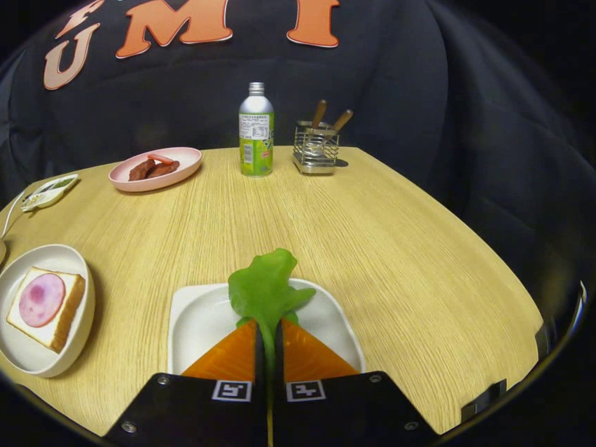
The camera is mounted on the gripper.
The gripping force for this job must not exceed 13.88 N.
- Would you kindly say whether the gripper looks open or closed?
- Closed, around an item
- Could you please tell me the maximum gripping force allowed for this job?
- 13.88 N
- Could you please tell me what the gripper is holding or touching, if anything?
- A green, leaf-like item
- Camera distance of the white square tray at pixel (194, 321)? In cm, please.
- It's 15.6 cm away.
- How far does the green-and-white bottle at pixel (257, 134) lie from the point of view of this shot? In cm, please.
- 37.6 cm.
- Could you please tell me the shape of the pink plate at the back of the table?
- The pink plate is oval.
